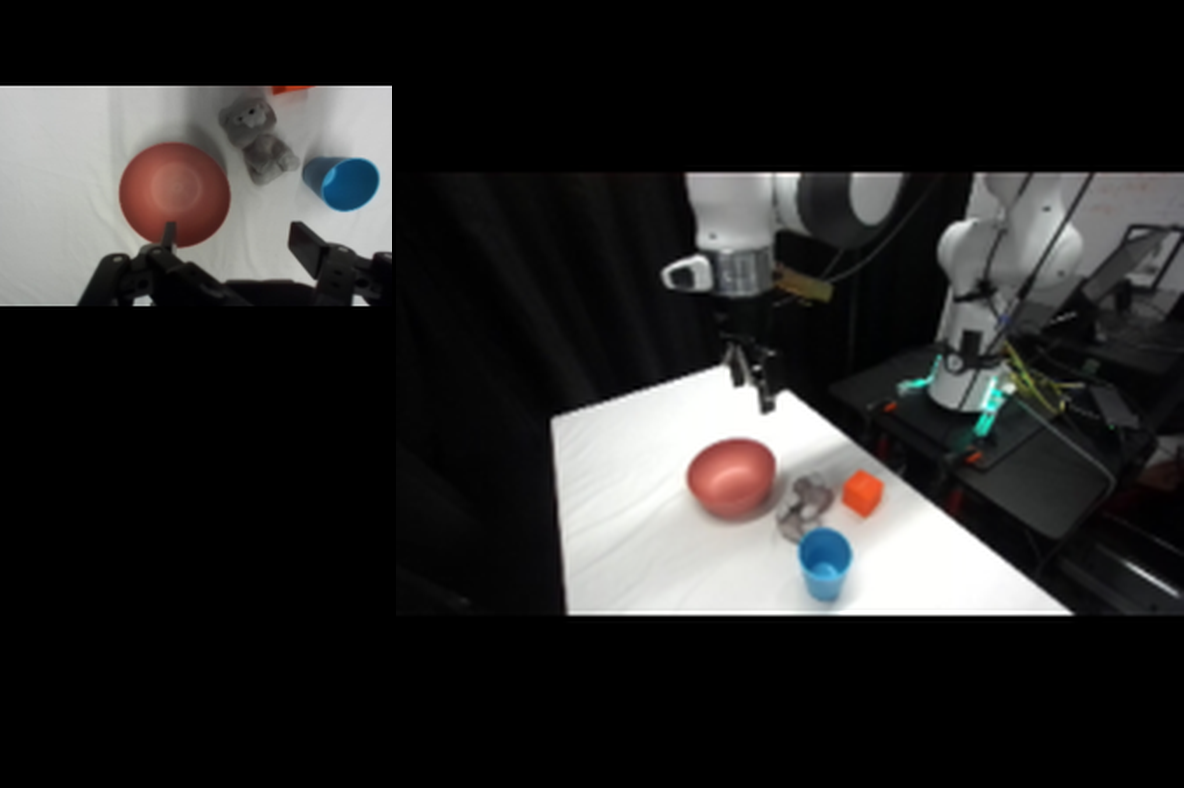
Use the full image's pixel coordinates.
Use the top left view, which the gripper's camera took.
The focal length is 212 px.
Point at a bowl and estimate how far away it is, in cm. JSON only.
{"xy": [175, 193], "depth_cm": 39.4}
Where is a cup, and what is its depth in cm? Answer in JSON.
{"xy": [342, 182], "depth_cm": 35.4}
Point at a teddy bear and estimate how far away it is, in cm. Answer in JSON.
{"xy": [256, 140], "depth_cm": 31.6}
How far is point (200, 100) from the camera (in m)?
0.344
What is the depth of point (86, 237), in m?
0.425
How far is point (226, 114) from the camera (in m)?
0.329
